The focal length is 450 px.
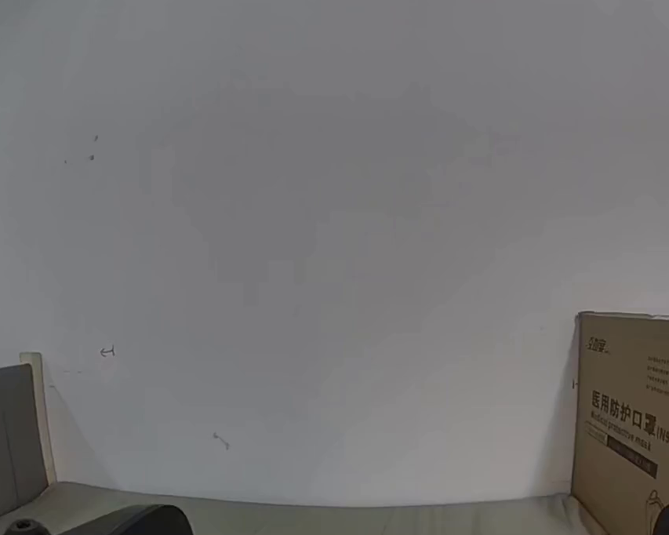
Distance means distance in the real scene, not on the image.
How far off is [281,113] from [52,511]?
47.54 inches

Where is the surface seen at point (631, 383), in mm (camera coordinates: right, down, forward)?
(592, 228, 734)

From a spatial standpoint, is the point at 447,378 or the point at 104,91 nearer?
the point at 447,378

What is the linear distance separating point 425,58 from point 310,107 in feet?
1.109

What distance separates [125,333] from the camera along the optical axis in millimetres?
1143

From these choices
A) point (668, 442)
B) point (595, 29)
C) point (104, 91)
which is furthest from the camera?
point (104, 91)

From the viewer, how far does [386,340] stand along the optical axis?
1076 millimetres

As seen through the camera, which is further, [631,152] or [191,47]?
[191,47]

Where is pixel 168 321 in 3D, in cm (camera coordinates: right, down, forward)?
(-44.4, 13.3, 113.4)

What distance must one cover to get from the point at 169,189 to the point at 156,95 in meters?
0.297

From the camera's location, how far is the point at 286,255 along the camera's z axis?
44.03 inches

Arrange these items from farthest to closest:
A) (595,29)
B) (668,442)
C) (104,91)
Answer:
(104,91), (595,29), (668,442)

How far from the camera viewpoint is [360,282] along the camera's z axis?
1094 mm

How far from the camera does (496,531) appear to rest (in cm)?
82.8

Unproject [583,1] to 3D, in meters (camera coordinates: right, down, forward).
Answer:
(0.719, -0.854, 1.075)

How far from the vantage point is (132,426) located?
3.678 ft

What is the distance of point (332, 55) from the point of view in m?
1.155

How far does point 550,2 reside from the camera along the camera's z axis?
1.089 m

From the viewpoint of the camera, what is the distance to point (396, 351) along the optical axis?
3.515 feet

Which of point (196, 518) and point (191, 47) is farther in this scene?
point (191, 47)

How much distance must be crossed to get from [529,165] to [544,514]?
2.939 ft

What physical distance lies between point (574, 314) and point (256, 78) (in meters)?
1.070

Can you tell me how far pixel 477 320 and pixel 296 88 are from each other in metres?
0.777
